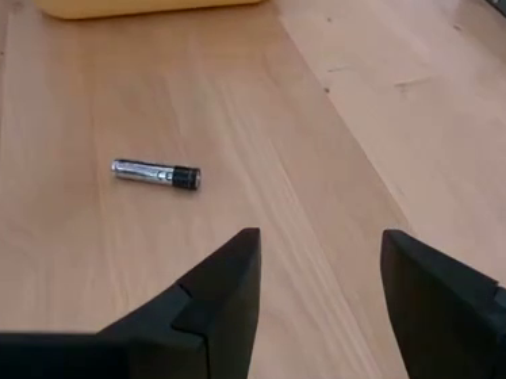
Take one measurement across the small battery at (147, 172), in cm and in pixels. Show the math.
Real size: about 4.5 cm
Endpoints: (111, 167), (199, 180)
Size in the image = sqrt((199 - 111)^2 + (180 - 167)^2) = 89 px
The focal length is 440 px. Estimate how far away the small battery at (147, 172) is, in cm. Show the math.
Distance from the camera = focal length * real size / size in the image = 440 * 4.5 / 89 = 22.2 cm
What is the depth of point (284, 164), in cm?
23.4
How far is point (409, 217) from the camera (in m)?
0.218
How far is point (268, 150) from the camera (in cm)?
24.0
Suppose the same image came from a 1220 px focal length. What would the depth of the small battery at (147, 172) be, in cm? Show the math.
Distance from the camera = focal length * real size / size in the image = 1220 * 4.5 / 89 = 61.7 cm
